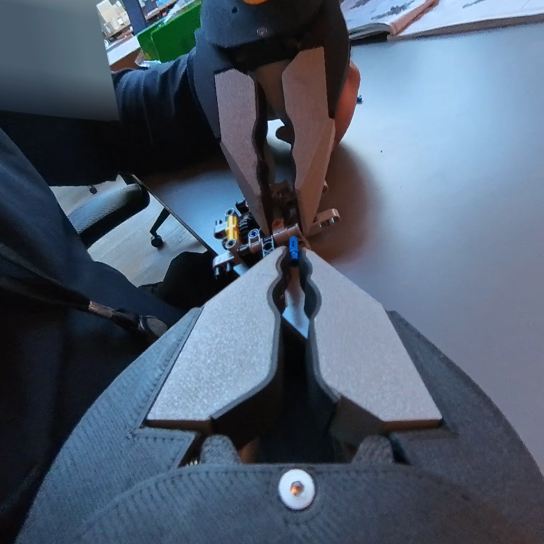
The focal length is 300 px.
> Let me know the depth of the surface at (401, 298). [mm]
approximately 144 millimetres
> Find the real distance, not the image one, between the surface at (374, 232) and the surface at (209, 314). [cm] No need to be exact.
approximately 12 centimetres
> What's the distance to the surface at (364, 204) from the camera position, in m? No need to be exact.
approximately 0.20 metres
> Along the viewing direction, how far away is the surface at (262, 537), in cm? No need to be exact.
approximately 4 centimetres
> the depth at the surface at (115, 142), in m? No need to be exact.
approximately 0.36 metres
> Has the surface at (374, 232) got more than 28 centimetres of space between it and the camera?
no
